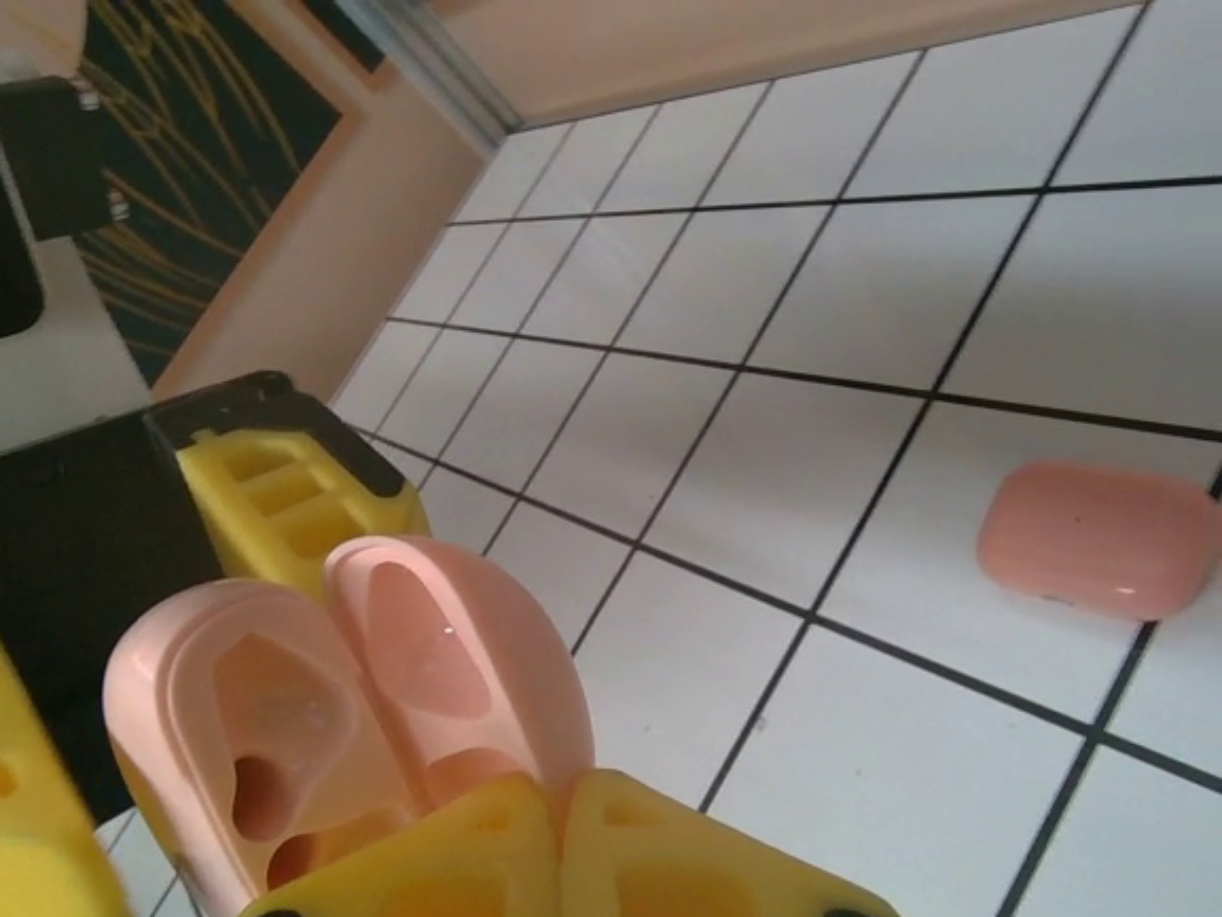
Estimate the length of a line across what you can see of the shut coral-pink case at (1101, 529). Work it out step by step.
Actual size ≈ 4.4 cm
Edges: (1090, 610), (1110, 468)
Size in the image = √((1110 − 1090)² + (610 − 468)²) = 143 px
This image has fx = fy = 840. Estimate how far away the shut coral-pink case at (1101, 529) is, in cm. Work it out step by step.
Depth = focal length × actual size ÷ size in the image = 840 × 4.4 ÷ 143 = 25.8 cm
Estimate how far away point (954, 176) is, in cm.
37.3
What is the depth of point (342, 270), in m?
0.753
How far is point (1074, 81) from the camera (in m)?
0.354
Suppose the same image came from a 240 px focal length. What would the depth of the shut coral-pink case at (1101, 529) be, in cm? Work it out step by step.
Depth = focal length × actual size ÷ size in the image = 240 × 4.4 ÷ 143 = 7.4 cm
